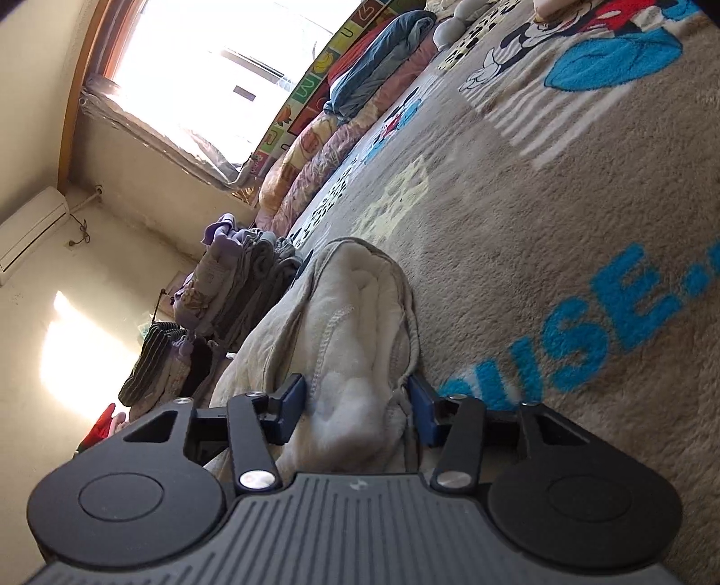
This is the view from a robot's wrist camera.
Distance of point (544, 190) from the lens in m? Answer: 0.13 m
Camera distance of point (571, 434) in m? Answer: 0.07 m
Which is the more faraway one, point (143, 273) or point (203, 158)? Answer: point (143, 273)
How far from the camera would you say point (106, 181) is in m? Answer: 1.94 m
